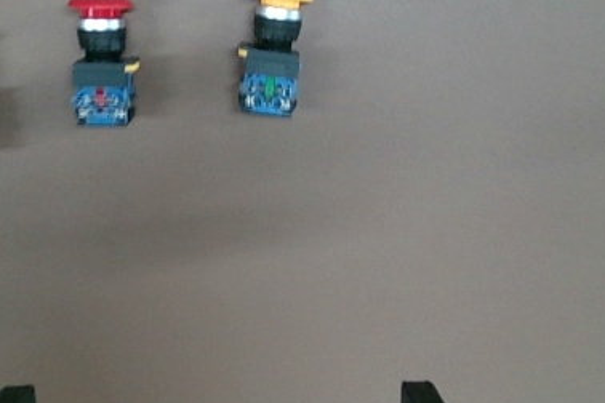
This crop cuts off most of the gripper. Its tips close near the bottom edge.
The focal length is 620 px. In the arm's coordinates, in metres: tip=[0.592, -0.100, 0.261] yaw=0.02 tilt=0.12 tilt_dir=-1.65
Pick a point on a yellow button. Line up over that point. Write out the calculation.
Yellow button: pixel (274, 53)
Spot straight below the gripper: (244, 164)
Error right in the picture ≈ 0.021 m
Error up in the picture ≈ 0.076 m
Picture right, in the arm's axes = (cos(yaw), sin(yaw)) = (cos(0.02), sin(0.02)) = (1.000, 0.020)
Picture up, in the arm's axes = (-sin(yaw), cos(yaw)) = (-0.020, 1.000)
Move = error right × picture right + error up × picture up = 0.021 × (1.000, 0.020) + 0.076 × (-0.020, 1.000) = (0.019, 0.076) m
Goal = tip + move = (0.592, -0.100) + (0.019, 0.076) = (0.611, -0.024) m
Distance to move = √(0.019² + 0.076²) = 0.078 m
Lined up before the move (within 0.02 m)? 0.078 ≥ 0.02, so no
